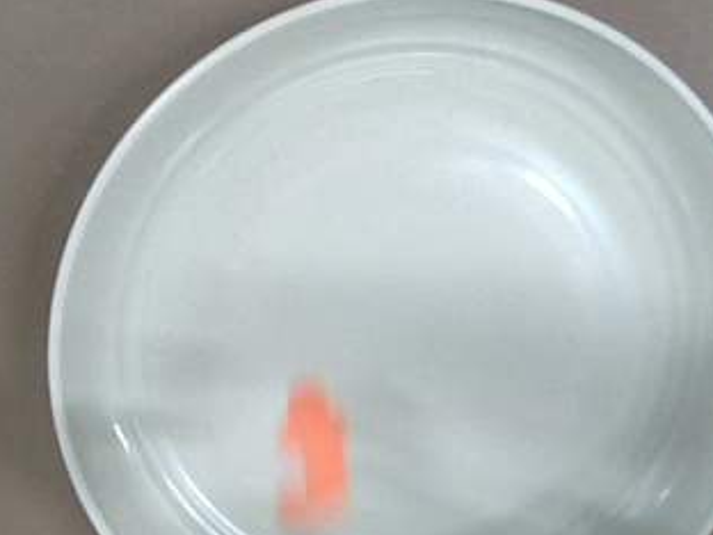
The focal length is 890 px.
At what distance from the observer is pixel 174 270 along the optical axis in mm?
242

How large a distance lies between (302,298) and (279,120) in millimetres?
50

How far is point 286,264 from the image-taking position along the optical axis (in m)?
0.25

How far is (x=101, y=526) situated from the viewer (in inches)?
9.33

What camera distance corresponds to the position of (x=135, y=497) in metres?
0.25

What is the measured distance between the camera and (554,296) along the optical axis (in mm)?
256

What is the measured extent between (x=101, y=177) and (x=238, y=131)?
37mm

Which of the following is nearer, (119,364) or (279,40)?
(279,40)

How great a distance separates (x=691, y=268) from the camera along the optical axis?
250 millimetres

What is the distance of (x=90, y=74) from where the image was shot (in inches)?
9.36

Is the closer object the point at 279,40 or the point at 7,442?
the point at 279,40

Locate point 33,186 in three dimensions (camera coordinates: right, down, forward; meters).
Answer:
(-0.087, -0.022, 0.242)

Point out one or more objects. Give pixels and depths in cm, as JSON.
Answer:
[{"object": "orange letter", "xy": [314, 456], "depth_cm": 25.9}, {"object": "beige plate", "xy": [563, 245], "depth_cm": 25.3}]

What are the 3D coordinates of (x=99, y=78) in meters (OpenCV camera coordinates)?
(-0.068, -0.050, 0.238)

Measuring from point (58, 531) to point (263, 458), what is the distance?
0.215 ft

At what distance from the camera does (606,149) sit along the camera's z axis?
0.24m

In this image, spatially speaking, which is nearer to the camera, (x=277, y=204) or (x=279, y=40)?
(x=279, y=40)

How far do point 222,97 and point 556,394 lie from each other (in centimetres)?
12.9
